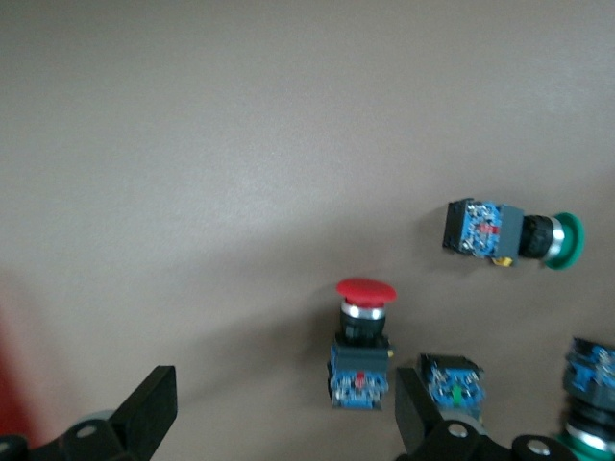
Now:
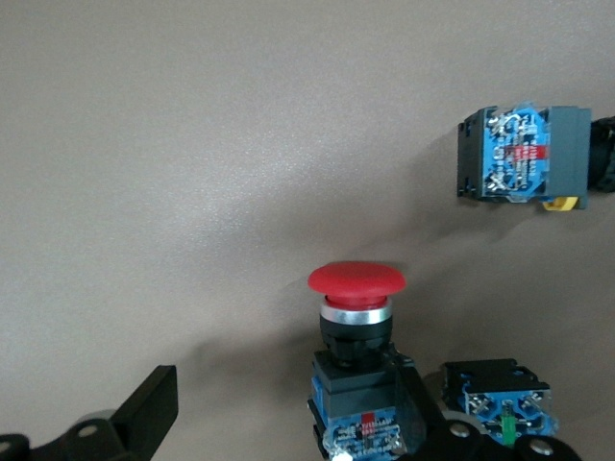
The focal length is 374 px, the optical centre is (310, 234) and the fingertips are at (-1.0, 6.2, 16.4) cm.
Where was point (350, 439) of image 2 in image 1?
[347, 386]
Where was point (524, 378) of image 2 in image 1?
[469, 366]
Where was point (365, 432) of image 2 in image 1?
[357, 385]
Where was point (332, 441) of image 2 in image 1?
[335, 384]
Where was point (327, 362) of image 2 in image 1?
[340, 338]
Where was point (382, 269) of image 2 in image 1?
[385, 286]
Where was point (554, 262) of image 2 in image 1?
[495, 296]
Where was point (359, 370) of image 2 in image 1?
[360, 345]
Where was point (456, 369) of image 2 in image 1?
[428, 357]
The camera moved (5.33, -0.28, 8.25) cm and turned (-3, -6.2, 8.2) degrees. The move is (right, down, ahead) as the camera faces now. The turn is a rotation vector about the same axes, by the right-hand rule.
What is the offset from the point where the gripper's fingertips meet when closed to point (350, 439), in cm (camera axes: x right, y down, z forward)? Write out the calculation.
Match in image 1: (347, 386)
Lens distortion: small
Without the rotation = (347, 386) rotated by (3, 6.2, -8.2) degrees = (407, 357)
Shift in y = 357 − 439 = -82 px
Pixels from centre = 357 − 234 = 123 px
Depth = (focal length × move down − pixels from centre × move ahead) / shift = (374 × (-0.28) − 123 × 8.25) / (-82) = (-104.72 − 1014.75) / (-82) = -1119.47 / (-82) = 13.7 cm
Right of the camera = (x − centre x) × depth / focal length = (350 − 310) × 13.7 / 374 = 1.5 cm
Down from the camera = (y − centre y) × depth / focal length = (439 − 234) × 13.7 / 374 = 7.5 cm
Offset = (right, down, depth) − fingertips = (1.5, 7.5, 13.7) − (-1.0, 6.2, 16.4) = (2.5, 1.3, -2.7) cm
Is that point where the fingertips would close? maybe
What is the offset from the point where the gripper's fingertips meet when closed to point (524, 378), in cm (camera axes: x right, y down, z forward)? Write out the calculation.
Match in image 1: (469, 366)
Lens distortion: small
Without the rotation = (469, 366) rotated by (3, 6.2, -8.2) degrees = (533, 323)
Shift in y = 323 − 378 = -55 px
Pixels from centre = 323 − 234 = 89 px
Depth = (focal length × move down − pixels from centre × move ahead) / shift = (374 × (-0.28) − 89 × 8.25) / (-55) = (-104.72 − 734.25) / (-55) = -838.97 / (-55) = 15.3 cm
Right of the camera ≈ 8.9 cm
Down from the camera ≈ 6.0 cm
Offset = (right, down, depth) − fingertips = (8.9, 6.0, 15.3) − (-1.0, 6.2, 16.4) = (9.9, -0.2, -1.1) cm
Is that point where the fingertips would close? no
